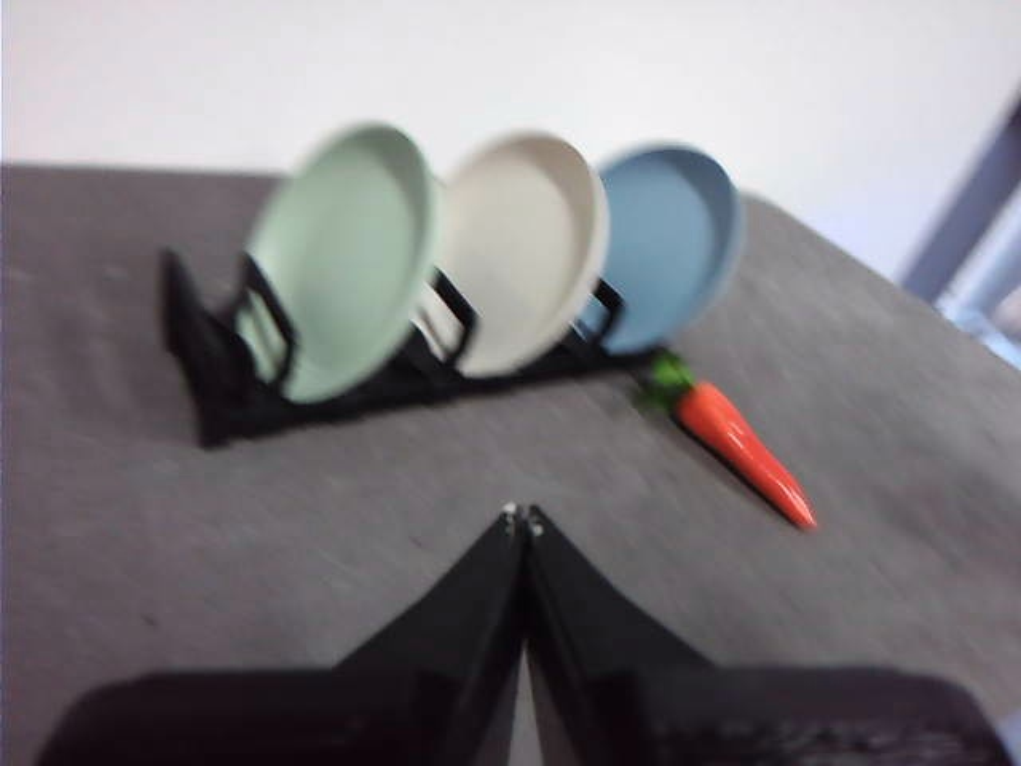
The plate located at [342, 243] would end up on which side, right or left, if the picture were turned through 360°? left
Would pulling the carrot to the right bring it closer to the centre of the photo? no
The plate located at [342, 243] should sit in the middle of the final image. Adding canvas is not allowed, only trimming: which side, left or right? right
